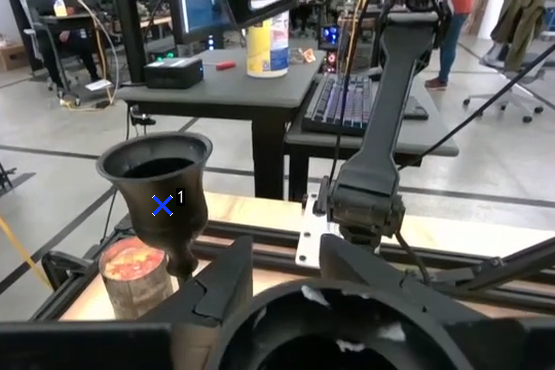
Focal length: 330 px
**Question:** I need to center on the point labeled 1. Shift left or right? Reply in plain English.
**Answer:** Left, I think.

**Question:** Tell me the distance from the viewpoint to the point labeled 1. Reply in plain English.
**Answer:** That's 3.6 in.

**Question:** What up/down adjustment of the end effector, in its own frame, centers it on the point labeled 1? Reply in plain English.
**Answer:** 0.8 in up in the wrist view.

